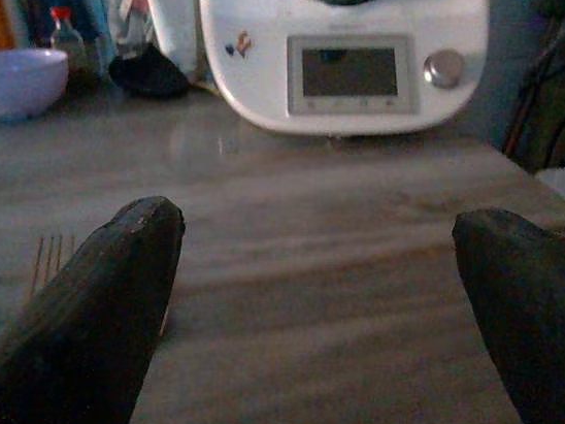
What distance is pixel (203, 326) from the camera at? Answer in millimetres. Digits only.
217
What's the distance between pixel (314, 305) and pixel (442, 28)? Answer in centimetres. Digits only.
32.0
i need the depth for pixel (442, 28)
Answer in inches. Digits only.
15.9
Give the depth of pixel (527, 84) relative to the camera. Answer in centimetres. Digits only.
67.7
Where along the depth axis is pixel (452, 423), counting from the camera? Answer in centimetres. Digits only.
17.3
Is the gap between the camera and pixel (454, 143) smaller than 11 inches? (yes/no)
No
